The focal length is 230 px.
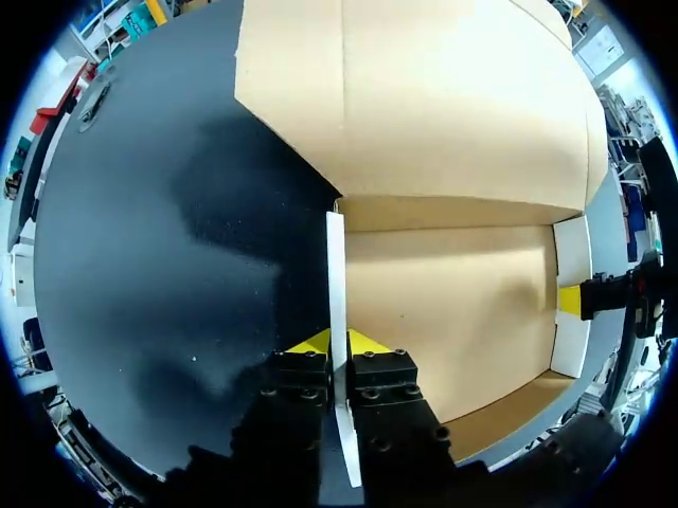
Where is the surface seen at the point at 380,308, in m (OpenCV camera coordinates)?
(0.022, 0.033, 0.118)

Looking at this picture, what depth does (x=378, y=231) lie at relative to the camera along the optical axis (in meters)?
0.123

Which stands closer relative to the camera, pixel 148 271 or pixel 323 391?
pixel 323 391

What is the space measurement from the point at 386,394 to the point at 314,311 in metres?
0.057

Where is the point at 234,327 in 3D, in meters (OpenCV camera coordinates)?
(-0.057, 0.042, 0.105)

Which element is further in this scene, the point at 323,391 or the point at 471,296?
the point at 471,296

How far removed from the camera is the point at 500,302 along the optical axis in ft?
0.395

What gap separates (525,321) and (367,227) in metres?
0.143

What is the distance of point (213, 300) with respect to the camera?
0.106m

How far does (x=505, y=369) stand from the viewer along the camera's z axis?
4.48 inches

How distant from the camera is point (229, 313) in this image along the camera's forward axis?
10.6cm

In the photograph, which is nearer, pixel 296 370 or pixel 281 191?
pixel 296 370

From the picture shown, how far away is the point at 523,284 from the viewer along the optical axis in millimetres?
123

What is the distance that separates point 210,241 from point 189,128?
9.1cm

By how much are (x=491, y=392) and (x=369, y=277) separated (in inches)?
5.16

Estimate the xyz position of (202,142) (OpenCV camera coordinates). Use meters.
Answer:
(-0.091, -0.070, 0.115)

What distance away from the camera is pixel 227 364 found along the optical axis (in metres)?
0.102

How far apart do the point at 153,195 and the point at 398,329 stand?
0.180 meters

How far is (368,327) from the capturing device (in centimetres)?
11.7

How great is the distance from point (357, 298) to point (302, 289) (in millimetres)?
30

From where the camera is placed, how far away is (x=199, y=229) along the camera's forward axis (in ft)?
0.359
